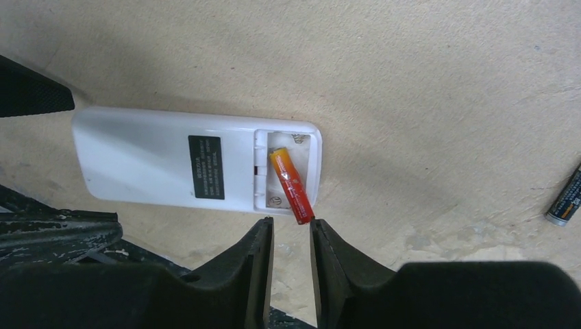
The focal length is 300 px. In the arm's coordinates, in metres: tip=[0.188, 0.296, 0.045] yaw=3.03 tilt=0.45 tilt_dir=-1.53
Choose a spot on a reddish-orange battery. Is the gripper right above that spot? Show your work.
Reddish-orange battery: at (285, 169)
Going straight down, the gripper lands at: (293, 210)
Error right in the image ≈ -0.005 m
Error up in the image ≈ 0.021 m
Image right, in the arm's axes = (cos(yaw), sin(yaw)) = (cos(3.03), sin(3.03)) = (-0.994, 0.111)
Image up, in the arm's axes = (-sin(yaw), cos(yaw)) = (-0.111, -0.994)
Move = error right × image right + error up × image up = -0.005 × (-0.994, 0.111) + 0.021 × (-0.111, -0.994) = (0.003, -0.021) m
Goal = tip + move = (0.188, 0.296) + (0.003, -0.021) = (0.191, 0.275) m
Length of the move = √(0.003² + (-0.021)²) = 0.021 m
Lined up (within 0.02 m)? 0.021 ≥ 0.02, so no
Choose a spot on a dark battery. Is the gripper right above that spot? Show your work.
Dark battery: at (565, 205)
Going straight down, the gripper lands at: (293, 210)
Error right in the image ≈ 0.153 m
Error up in the image ≈ -0.002 m
Image right, in the arm's axes = (cos(yaw), sin(yaw)) = (cos(3.03), sin(3.03)) = (-0.994, 0.111)
Image up, in the arm's axes = (-sin(yaw), cos(yaw)) = (-0.111, -0.994)
Move = error right × image right + error up × image up = 0.153 × (-0.994, 0.111) + (-0.002) × (-0.111, -0.994) = (-0.152, 0.019) m
Goal = tip + move = (0.188, 0.296) + (-0.152, 0.019) = (0.036, 0.315) m
Length of the move = √((-0.152)² + 0.019²) = 0.153 m
Lined up (within 0.02 m)? 0.153 ≥ 0.02, so no
